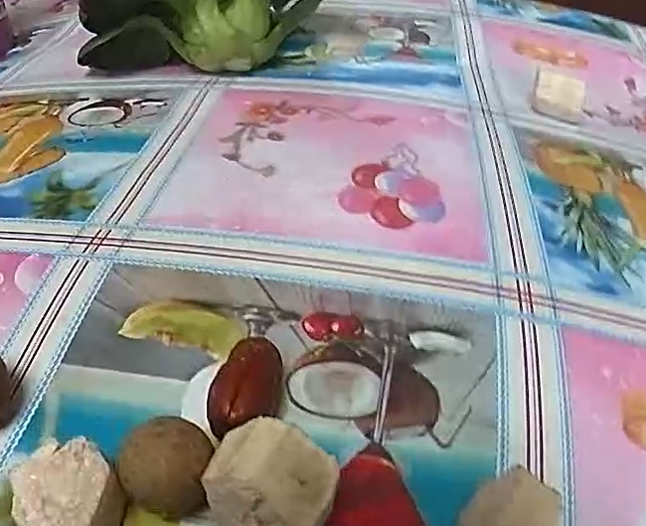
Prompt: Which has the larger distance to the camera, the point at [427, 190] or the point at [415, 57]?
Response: the point at [415, 57]

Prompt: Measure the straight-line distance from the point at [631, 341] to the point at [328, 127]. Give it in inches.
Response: 6.3 in

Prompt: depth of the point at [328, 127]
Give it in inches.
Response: 11.0 in

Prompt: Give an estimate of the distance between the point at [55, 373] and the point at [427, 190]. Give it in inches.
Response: 6.1 in

